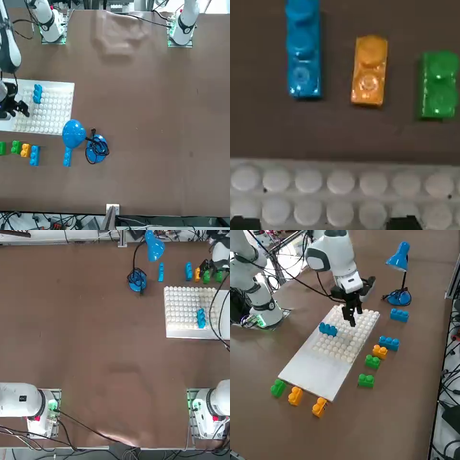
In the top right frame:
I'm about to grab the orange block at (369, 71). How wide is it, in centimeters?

Best guess: 3.0 centimeters.

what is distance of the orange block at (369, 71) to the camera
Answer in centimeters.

Roughly 27.2 centimeters from the viewpoint.

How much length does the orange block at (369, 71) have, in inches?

Approximately 2.5 inches.

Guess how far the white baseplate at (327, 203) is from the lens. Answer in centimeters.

Close to 28.8 centimeters.

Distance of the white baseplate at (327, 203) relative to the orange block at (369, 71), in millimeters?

Close to 134 millimeters.

